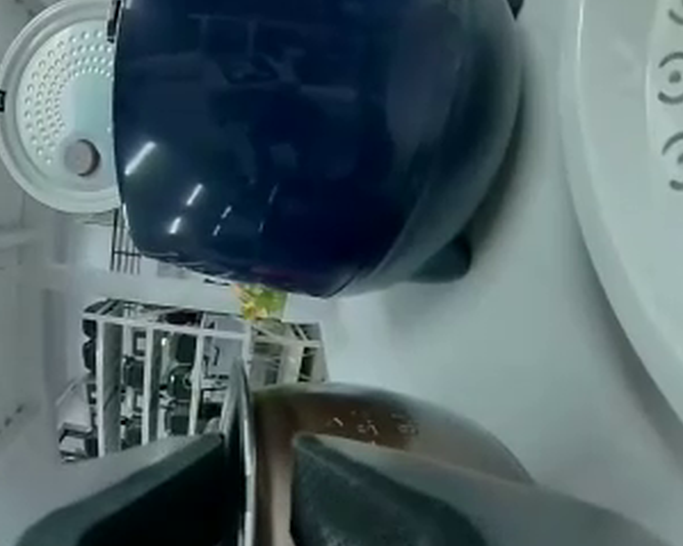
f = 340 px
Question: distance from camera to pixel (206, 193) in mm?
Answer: Somewhere near 139 mm.

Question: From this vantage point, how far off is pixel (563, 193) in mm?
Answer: It's about 169 mm away.

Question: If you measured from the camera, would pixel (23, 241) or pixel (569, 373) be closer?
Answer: Pixel (569, 373), by the look of it.

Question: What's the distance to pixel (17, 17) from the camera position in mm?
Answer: 1521 mm from the camera.

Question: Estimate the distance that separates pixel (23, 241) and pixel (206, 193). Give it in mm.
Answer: Roughly 3295 mm in a straight line.

